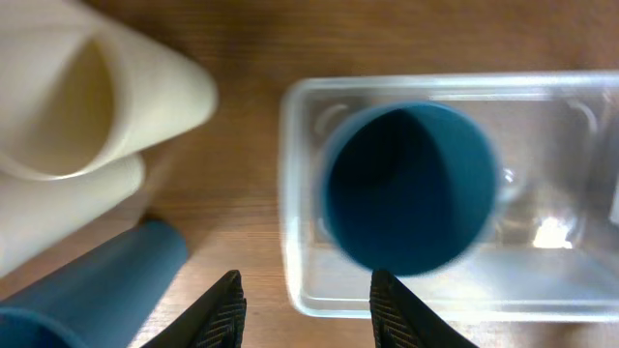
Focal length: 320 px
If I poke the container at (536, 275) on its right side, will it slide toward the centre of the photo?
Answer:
yes
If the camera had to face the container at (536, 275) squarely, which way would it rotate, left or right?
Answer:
right
